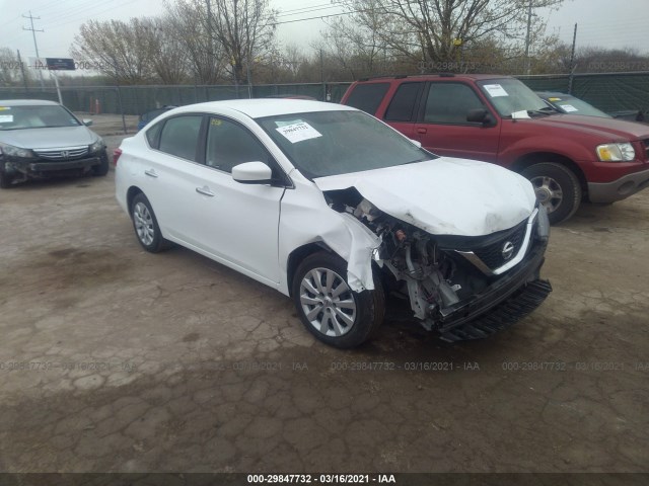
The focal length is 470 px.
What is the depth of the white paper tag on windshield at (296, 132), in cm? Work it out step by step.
Opposite edges: (278, 132), (319, 132)
Actual span ≈ 33.1 cm
Span in the image = 319 − 278 = 41 px
Depth = focal length × actual span ÷ span in the image = 470 × 33.1 ÷ 41 = 379.4 cm
